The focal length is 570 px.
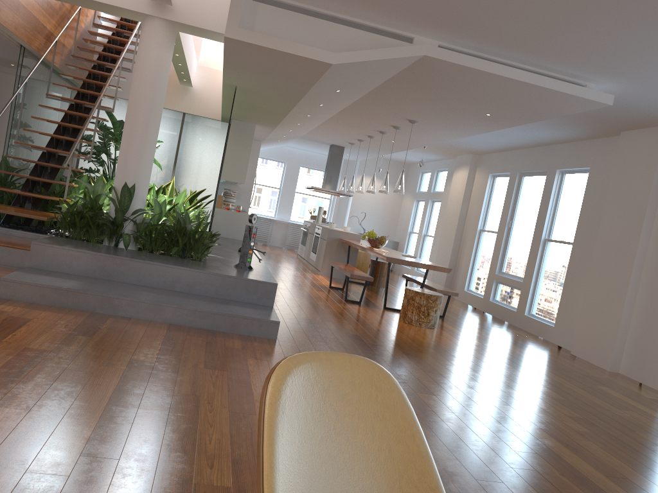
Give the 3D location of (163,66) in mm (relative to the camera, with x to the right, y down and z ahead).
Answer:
(-1582, -1724, 5449)

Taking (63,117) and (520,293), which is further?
(520,293)

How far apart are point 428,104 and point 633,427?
390 centimetres

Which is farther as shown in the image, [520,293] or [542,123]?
[520,293]

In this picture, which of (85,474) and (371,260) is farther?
(371,260)

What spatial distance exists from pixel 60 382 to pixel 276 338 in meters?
2.00

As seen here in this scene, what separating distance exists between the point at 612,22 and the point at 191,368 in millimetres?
3541

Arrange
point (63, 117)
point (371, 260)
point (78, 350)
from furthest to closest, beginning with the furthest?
1. point (371, 260)
2. point (63, 117)
3. point (78, 350)

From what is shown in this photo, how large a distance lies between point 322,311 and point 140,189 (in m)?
2.34

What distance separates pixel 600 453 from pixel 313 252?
308 inches

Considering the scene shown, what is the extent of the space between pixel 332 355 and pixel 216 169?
8.75m

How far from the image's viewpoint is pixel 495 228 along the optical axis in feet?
32.1

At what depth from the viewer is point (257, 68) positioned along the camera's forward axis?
5249 mm

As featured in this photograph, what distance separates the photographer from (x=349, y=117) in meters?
8.38

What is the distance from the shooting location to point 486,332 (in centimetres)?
723

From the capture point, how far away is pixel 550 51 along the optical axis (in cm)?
457

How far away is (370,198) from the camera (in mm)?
14403

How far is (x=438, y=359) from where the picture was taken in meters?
5.07

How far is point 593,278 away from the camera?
22.1ft

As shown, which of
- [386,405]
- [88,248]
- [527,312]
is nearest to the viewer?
[386,405]

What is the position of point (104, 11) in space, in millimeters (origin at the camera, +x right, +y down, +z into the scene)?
(-2173, -2278, 5512)

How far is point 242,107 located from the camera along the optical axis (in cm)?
775

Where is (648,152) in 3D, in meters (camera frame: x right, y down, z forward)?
(3.49, -1.03, 6.24)
